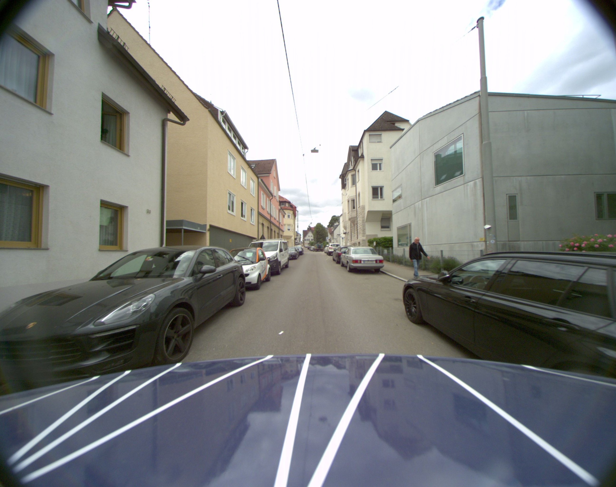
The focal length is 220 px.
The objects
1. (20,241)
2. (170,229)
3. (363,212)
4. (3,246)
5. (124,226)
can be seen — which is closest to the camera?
(3,246)

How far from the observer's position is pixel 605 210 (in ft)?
37.9

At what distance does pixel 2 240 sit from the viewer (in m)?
4.20

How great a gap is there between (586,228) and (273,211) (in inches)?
1071

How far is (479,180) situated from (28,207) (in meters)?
14.8

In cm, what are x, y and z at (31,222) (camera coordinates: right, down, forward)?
(-569, -47, 444)

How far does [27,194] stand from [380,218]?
25.1 m

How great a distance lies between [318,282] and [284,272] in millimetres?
4633

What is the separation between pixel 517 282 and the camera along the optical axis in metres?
2.21

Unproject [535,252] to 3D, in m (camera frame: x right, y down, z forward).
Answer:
(9.98, 0.29, 9.55)

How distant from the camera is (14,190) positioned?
4.19 meters

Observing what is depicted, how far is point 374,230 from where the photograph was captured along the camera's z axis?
2550 cm

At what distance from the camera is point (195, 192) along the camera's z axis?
11662mm

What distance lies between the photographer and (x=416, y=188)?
47.4ft

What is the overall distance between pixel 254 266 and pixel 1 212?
18.2ft

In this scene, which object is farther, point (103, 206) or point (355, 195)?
point (355, 195)

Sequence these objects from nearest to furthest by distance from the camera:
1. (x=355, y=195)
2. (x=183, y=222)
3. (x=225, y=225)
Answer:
(x=183, y=222), (x=225, y=225), (x=355, y=195)

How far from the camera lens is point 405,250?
1407 cm

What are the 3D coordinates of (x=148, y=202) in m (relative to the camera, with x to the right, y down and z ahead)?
(-5.50, -1.50, 7.42)

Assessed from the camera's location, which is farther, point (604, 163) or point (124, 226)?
point (604, 163)

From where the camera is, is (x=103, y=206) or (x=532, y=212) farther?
(x=532, y=212)

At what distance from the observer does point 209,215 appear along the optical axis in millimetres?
11986

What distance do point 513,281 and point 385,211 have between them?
23452mm
